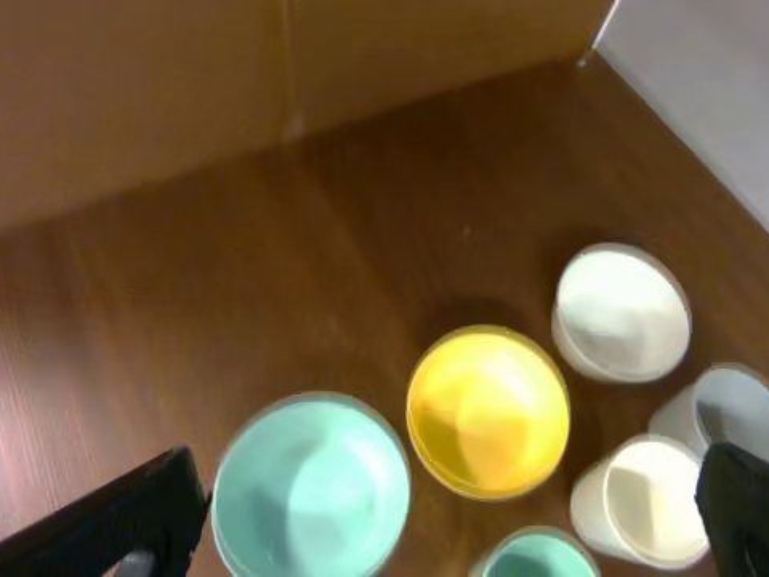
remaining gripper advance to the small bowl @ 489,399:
10.7 in
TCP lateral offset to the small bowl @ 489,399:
right by 1.0 in
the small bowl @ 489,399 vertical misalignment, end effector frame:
down by 7.7 in
